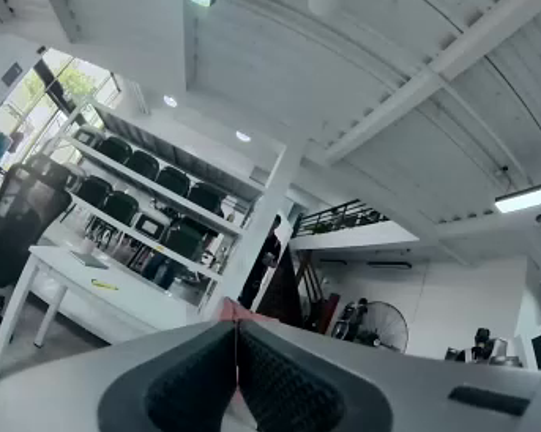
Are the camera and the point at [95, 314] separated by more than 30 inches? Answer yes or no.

Yes.

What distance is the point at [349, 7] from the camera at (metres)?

Looks like 1.432 metres.

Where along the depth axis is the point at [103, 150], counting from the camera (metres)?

Estimated at 1.976 metres.

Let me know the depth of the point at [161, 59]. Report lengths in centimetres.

Approximately 260.4 centimetres.

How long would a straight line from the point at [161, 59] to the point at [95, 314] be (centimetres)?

I get 321.8 centimetres.

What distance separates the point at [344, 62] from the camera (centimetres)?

Maybe 191.2 centimetres.

